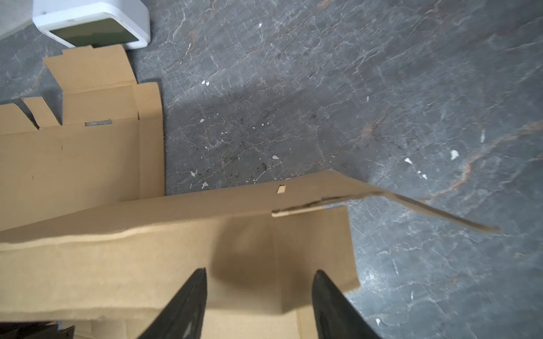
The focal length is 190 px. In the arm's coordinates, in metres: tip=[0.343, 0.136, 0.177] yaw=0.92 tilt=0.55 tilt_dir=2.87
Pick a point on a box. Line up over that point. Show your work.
Box: at (104, 262)
Going straight down, the gripper lands at: (285, 215)
Error right in the image ≈ -0.096 m
Error up in the image ≈ -0.001 m
Image right, in the arm's axes = (cos(yaw), sin(yaw)) = (cos(0.92), sin(0.92)) = (0.606, 0.796)
Image up, in the arm's axes = (-sin(yaw), cos(yaw)) = (-0.796, 0.606)
Move = error right · image right + error up · image up = -0.096 · (0.606, 0.796) + (-0.001) · (-0.796, 0.606) = (-0.057, -0.077) m
Goal = tip + move = (0.343, 0.136) + (-0.057, -0.077) = (0.286, 0.059) m
Length of the move = √((-0.057)² + (-0.077)²) = 0.096 m
Lined up before moving (within 0.02 m)? 0.096 ≥ 0.02, so no
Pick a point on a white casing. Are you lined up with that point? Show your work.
White casing: at (55, 14)
Going straight down, the gripper lands at: (285, 215)
Error right in the image ≈ -0.284 m
Error up in the image ≈ 0.246 m
Image right, in the arm's axes = (cos(yaw), sin(yaw)) = (cos(0.92), sin(0.92)) = (0.606, 0.796)
Image up, in the arm's axes = (-sin(yaw), cos(yaw)) = (-0.796, 0.606)
Move = error right · image right + error up · image up = -0.284 · (0.606, 0.796) + 0.246 · (-0.796, 0.606) = (-0.368, -0.077) m
Goal = tip + move = (0.343, 0.136) + (-0.368, -0.077) = (-0.025, 0.059) m
Length of the move = √((-0.368)² + (-0.077)²) = 0.376 m
Lined up (within 0.02 m)? 0.376 ≥ 0.02, so no
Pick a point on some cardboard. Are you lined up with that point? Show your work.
Cardboard: at (70, 167)
Going straight down, the gripper lands at: (285, 215)
Error right in the image ≈ -0.372 m
Error up in the image ≈ 0.066 m
Image right, in the arm's axes = (cos(yaw), sin(yaw)) = (cos(0.92), sin(0.92)) = (0.606, 0.796)
Image up, in the arm's axes = (-sin(yaw), cos(yaw)) = (-0.796, 0.606)
Move = error right · image right + error up · image up = -0.372 · (0.606, 0.796) + 0.066 · (-0.796, 0.606) = (-0.278, -0.256) m
Goal = tip + move = (0.343, 0.136) + (-0.278, -0.256) = (0.065, -0.120) m
Length of the move = √((-0.278)² + (-0.256)²) = 0.378 m
Lined up (within 0.02 m)? 0.378 ≥ 0.02, so no
